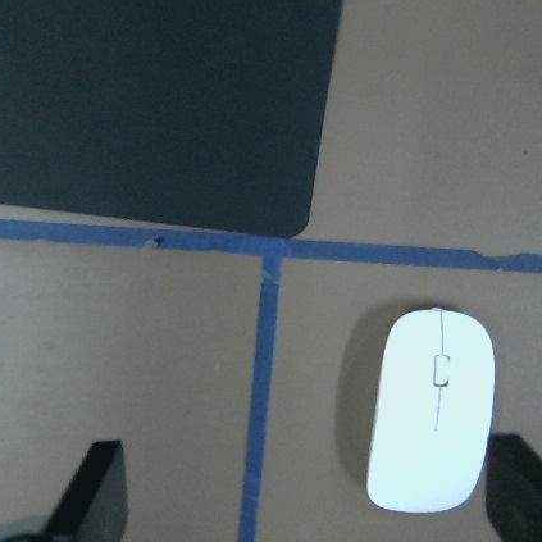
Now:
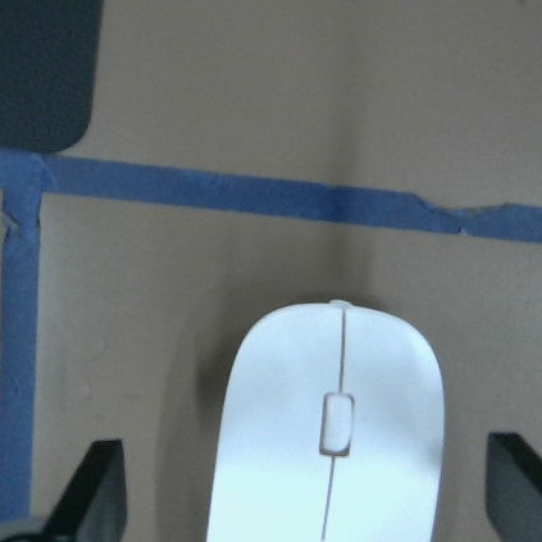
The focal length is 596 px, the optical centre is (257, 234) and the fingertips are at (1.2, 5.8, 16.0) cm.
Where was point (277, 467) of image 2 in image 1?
[411, 391]
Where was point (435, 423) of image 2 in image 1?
[490, 368]
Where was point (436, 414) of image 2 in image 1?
[491, 364]
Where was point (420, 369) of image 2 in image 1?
[481, 341]
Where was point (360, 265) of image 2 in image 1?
[446, 289]
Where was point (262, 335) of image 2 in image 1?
[399, 326]
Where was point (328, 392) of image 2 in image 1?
[436, 354]
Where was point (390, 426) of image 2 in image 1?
[468, 370]
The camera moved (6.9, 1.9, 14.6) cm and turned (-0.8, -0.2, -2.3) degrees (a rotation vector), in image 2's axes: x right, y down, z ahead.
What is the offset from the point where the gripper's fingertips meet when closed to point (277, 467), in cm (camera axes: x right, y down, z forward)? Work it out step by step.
Match in image 1: (411, 391)
Lens distortion: small
With the camera's turn undone = (411, 391) rotated by (0.8, 0.2, 2.3) degrees = (406, 388)
Parallax in x = 406 - 277 = 129 px
Pixels from centre = 406 - 257 = 149 px
Depth = (focal length × move right - pixels from centre × move ahead) / parallax = (596 × 6.9 - 149 × 14.6) / 129 = (4112.4 - 2175.4) / 129 = 1937 / 129 = 15.0 cm
Right of the camera = (x - centre x) × depth / focal length = (277 - 257) × 15.0 / 596 = 0.5 cm
Down from the camera = (y - centre y) × depth / focal length = (467 - 234) × 15.0 / 596 = 5.9 cm
Offset = (right, down, depth) - fingertips = (0.5, 5.9, 15.0) - (1.2, 5.8, 16.0) = (-0.7, 0.1, -1.0) cm
Between the fingers? yes
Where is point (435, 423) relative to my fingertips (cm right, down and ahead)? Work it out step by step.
Match in image 1: (490, 368)
Lens distortion: small
With the camera's turn undone = (490, 368) rotated by (0.8, 0.2, 2.3) degrees = (486, 369)
Parallax in y = 369 - 423 = -54 px
Pixels from centre = 369 - 234 = 135 px
Depth = (focal length × move down - pixels from centre × move ahead) / parallax = (596 × 1.9 - 135 × 14.6) / (-54) = (1132.4 - 1971) / (-54) = -838.6 / (-54) = 15.5 cm
Right of the camera = (x - centre x) × depth / focal length = (435 - 257) × 15.5 / 596 = 4.6 cm
Down from the camera = (y - centre y) × depth / focal length = (423 - 234) × 15.5 / 596 = 4.9 cm
Offset = (right, down, depth) - fingertips = (4.6, 4.9, 15.5) - (1.2, 5.8, 16.0) = (3.4, -0.9, -0.5) cm
Between the fingers? maybe
